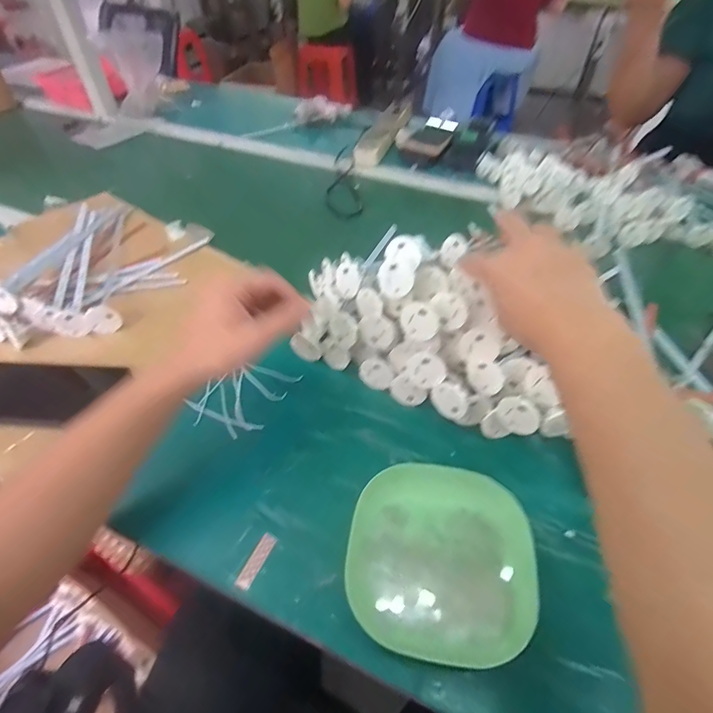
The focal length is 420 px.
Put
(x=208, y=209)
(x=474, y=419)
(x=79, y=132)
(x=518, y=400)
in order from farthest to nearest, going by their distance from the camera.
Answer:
(x=79, y=132), (x=208, y=209), (x=474, y=419), (x=518, y=400)

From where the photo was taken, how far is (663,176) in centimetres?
77.4

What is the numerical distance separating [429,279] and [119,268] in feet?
1.516

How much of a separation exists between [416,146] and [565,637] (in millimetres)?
848

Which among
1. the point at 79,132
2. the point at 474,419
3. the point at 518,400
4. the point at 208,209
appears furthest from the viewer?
the point at 79,132

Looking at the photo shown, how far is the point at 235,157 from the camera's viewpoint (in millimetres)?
832

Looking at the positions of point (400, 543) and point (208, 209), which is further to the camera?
point (208, 209)

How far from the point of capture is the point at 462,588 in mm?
328

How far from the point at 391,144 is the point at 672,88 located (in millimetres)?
655

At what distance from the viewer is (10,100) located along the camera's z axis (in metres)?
1.179

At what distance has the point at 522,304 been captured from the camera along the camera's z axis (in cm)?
30.6

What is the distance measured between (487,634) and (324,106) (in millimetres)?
1146

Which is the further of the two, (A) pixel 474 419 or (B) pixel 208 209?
(B) pixel 208 209

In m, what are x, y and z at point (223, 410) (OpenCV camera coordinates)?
(-0.143, 0.058, 0.449)

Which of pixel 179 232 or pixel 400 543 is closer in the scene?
pixel 400 543

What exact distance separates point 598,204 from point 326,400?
592mm

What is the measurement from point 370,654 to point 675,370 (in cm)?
42.1

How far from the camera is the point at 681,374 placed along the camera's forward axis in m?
0.448

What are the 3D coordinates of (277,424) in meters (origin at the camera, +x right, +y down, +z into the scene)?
(-0.083, 0.072, 0.441)

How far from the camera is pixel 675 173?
832 mm

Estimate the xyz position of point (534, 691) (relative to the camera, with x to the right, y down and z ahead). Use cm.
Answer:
(12.8, 24.0, 29.9)

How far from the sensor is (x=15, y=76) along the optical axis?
145.6 cm

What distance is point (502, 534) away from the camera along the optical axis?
1.125 ft
